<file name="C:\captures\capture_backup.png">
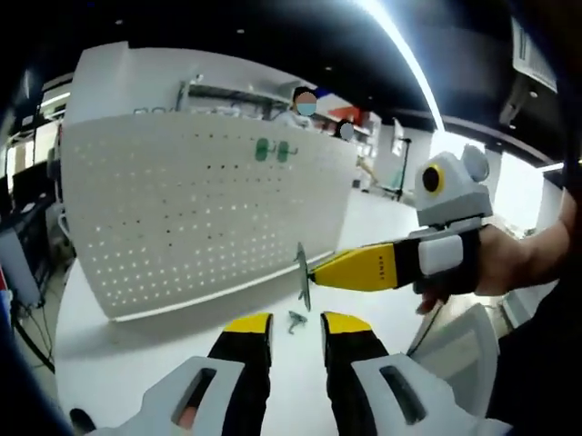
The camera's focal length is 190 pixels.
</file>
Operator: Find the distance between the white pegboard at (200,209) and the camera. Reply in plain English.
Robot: From the viewpoint of this photo, the white pegboard at (200,209) is 307 mm away.
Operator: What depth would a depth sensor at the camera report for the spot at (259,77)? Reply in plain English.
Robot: The depth of the spot at (259,77) is 2415 mm.
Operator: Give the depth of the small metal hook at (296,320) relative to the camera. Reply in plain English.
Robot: In camera coordinates, the small metal hook at (296,320) has a depth of 367 mm.
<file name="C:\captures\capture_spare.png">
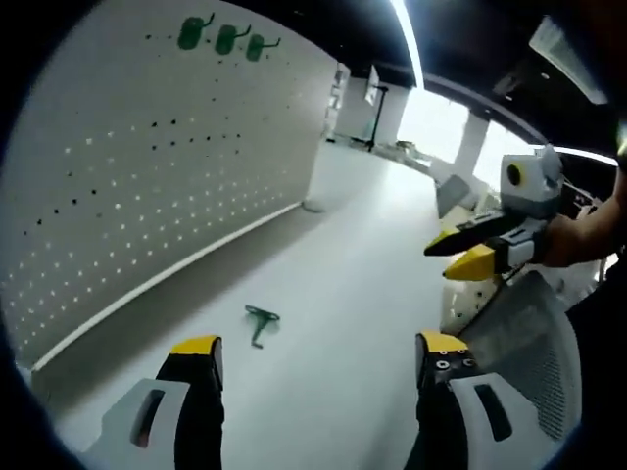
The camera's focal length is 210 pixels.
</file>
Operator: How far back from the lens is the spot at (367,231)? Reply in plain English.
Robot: The camera's distance to the spot at (367,231) comes out to 473 mm.
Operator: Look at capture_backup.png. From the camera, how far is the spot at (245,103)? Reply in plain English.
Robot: From where the picture was taken, the spot at (245,103) is about 2415 mm away.
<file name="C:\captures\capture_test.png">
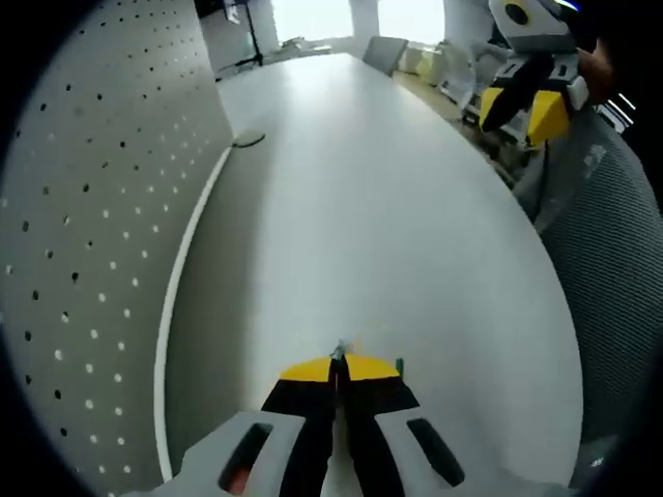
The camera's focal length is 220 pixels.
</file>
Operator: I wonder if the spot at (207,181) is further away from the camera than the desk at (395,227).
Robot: Yes.
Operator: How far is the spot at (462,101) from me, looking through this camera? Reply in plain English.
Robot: From the lens, the spot at (462,101) is about 1075 mm away.
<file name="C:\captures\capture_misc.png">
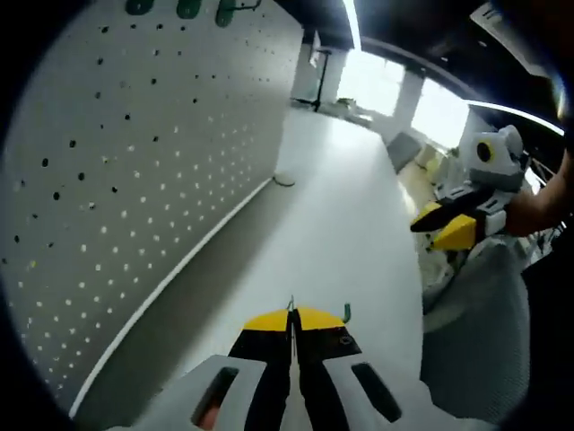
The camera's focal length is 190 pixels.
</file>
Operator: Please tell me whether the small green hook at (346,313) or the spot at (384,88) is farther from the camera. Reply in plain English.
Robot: Of the small green hook at (346,313) and the spot at (384,88), the one sitting further away is the spot at (384,88).
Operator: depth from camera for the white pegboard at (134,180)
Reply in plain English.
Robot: The image puts the white pegboard at (134,180) at a depth of 123 mm.
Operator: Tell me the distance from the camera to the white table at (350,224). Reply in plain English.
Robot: From where the picture was taken, the white table at (350,224) is about 378 mm away.
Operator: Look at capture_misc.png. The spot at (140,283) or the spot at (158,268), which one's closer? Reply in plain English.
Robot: The nearer to the camera, of the spot at (158,268) and the spot at (140,283), is the spot at (140,283).
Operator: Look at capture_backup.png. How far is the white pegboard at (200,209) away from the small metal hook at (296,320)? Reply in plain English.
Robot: In the real scene, the white pegboard at (200,209) and the small metal hook at (296,320) are separated by 287 mm, point to point.
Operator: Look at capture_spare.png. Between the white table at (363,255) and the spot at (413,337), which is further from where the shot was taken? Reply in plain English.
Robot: Measured from the camera, the farther of the spot at (413,337) and the white table at (363,255) is the white table at (363,255).
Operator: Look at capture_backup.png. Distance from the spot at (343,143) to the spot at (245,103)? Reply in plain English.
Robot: The straight-line distance between the spot at (245,103) and the spot at (343,143) is 2615 mm.
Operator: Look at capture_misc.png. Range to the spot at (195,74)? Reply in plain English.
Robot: Seen from the camera, the spot at (195,74) lies at a depth of 127 mm.
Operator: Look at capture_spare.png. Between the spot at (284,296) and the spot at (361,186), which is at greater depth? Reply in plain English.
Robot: Between the spot at (361,186) and the spot at (284,296), the one that lies farther from the camera is the spot at (361,186).
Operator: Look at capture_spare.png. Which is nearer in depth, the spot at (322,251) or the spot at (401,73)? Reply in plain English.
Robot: Of the spot at (322,251) and the spot at (401,73), the camera is closer to the spot at (322,251).
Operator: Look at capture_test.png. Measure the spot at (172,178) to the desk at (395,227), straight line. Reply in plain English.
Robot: In the real scene, the spot at (172,178) and the desk at (395,227) are separated by 221 mm, point to point.
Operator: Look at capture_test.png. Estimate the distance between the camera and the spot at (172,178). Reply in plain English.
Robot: Seen from the camera, the spot at (172,178) lies at a depth of 166 mm.
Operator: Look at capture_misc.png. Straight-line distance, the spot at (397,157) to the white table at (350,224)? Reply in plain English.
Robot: The real-world distance between the spot at (397,157) and the white table at (350,224) is approximately 738 mm.
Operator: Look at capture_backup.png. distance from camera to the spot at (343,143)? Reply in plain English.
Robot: The camera sees the spot at (343,143) at a depth of 501 mm.
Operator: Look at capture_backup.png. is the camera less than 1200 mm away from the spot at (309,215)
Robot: Yes.
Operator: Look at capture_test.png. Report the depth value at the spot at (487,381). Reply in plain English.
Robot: The spot at (487,381) appears at a camera distance of 107 mm.
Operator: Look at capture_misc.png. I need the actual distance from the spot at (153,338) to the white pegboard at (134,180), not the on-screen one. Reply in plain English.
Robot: The direct distance between the spot at (153,338) and the white pegboard at (134,180) works out to 178 mm.
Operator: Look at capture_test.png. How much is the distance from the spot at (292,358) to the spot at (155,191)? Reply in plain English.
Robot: The estimated distance from the spot at (155,191) to the spot at (292,358) is 182 mm.
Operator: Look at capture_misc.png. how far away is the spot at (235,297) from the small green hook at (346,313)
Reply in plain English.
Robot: The distance of the small green hook at (346,313) from the spot at (235,297) is about 148 mm.
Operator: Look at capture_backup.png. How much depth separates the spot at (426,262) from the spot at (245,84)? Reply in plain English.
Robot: The distance from the camera to the spot at (245,84) exceeds that to the spot at (426,262) by 2239 mm.
